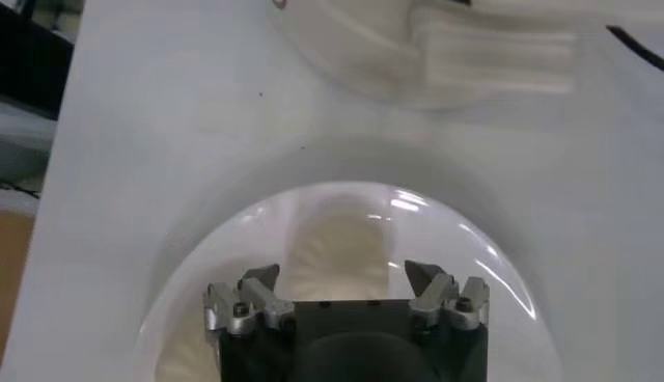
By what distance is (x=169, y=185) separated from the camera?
27.5 centimetres

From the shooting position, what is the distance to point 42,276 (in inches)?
9.97

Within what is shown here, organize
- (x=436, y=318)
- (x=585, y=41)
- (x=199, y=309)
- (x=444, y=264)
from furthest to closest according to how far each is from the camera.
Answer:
(x=585, y=41) > (x=444, y=264) > (x=199, y=309) > (x=436, y=318)

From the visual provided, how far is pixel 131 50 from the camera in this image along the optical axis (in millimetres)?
290

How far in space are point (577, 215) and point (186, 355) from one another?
34.1 cm

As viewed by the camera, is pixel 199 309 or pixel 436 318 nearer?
pixel 436 318

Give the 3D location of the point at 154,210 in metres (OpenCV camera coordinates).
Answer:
(-0.144, 0.012, 0.270)

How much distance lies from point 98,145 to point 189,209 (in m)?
0.090

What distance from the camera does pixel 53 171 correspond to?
26.7 cm

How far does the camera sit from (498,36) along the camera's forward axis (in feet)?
1.064

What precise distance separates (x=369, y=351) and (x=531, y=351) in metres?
0.222

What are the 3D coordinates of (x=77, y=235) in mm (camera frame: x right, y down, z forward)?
(-198, 31, 261)

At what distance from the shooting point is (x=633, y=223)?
12.36 inches

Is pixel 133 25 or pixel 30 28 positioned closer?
pixel 133 25

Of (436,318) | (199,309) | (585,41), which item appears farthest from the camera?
(585,41)

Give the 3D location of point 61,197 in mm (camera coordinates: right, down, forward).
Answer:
(-212, 2, 264)

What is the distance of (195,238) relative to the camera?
271mm

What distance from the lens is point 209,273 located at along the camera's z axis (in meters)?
0.250

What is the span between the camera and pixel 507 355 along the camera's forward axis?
0.905 feet

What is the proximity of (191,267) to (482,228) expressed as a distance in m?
0.238

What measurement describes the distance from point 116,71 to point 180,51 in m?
0.054

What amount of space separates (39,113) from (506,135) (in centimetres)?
91.3

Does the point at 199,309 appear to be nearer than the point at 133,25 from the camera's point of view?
Yes
